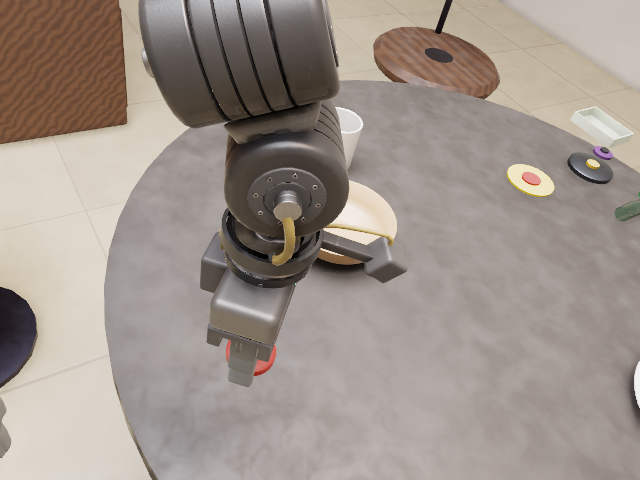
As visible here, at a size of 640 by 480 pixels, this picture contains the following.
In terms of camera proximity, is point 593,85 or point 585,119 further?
point 593,85

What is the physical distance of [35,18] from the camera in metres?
1.838

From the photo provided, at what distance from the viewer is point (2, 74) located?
1.907m

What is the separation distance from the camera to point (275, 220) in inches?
12.37

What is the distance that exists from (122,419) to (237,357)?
1189 millimetres

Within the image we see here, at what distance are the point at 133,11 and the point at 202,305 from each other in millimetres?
2773

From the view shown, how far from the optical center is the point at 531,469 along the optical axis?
2.255 ft

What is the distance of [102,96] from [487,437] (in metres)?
1.991

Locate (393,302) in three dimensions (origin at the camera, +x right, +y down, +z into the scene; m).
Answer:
(0.113, 0.096, 0.835)

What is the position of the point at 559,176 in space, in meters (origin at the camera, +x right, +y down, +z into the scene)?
(0.514, -0.136, 1.170)

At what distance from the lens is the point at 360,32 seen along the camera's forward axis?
3.391 metres

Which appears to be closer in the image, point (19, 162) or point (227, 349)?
point (227, 349)

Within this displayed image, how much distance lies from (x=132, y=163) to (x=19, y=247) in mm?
556

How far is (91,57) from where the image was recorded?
79.95 inches

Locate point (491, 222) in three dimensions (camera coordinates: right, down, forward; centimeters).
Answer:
(32.0, -3.3, 101.7)

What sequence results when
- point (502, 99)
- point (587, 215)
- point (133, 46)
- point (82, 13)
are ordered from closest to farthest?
1. point (587, 215)
2. point (82, 13)
3. point (133, 46)
4. point (502, 99)

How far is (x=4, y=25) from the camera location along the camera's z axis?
1804 millimetres

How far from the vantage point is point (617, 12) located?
3547 mm

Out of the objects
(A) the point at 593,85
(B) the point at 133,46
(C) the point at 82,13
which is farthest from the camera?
(A) the point at 593,85

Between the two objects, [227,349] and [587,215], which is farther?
[587,215]

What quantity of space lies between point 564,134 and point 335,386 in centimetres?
92.7

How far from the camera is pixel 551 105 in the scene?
3.198 meters

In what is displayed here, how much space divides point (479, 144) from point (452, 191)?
203 mm
